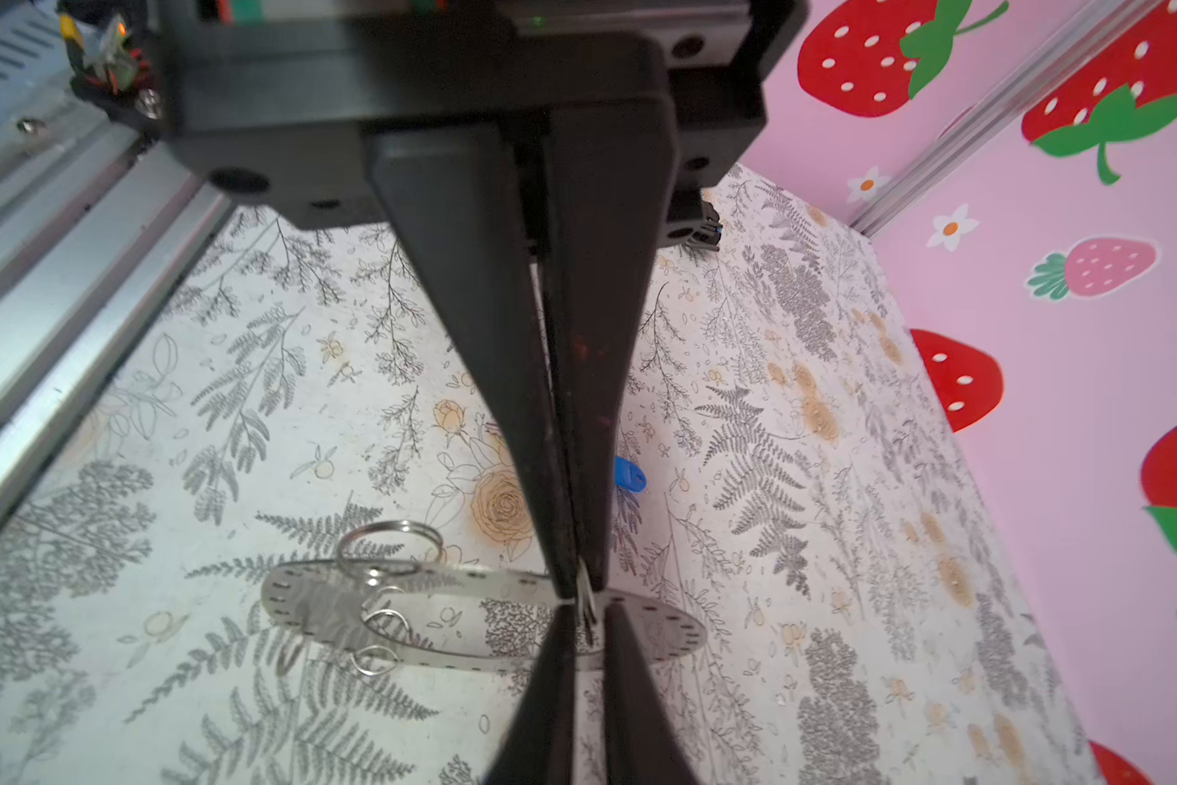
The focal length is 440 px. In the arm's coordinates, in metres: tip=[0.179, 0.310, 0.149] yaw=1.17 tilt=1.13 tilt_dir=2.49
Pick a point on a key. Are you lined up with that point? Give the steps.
Key: at (629, 474)
Going straight down, the gripper lands at: (436, 669)
Error right in the image: about 0.099 m
Error up in the image: about 0.100 m
Image right, in the arm's axes = (cos(yaw), sin(yaw)) = (cos(1.17), sin(1.17)) = (0.390, 0.921)
Image up, in the arm's axes = (-sin(yaw), cos(yaw)) = (-0.921, 0.390)
Move = error right * image right + error up * image up = 0.099 * (0.390, 0.921) + 0.100 * (-0.921, 0.390) = (-0.053, 0.130) m
New position = tip + move = (0.179, 0.310) + (-0.053, 0.130) = (0.126, 0.440) m
Distance to move = sqrt((-0.053)^2 + 0.130^2) = 0.140 m
Lined up (within 0.02 m)? 0.140 >= 0.02, so no
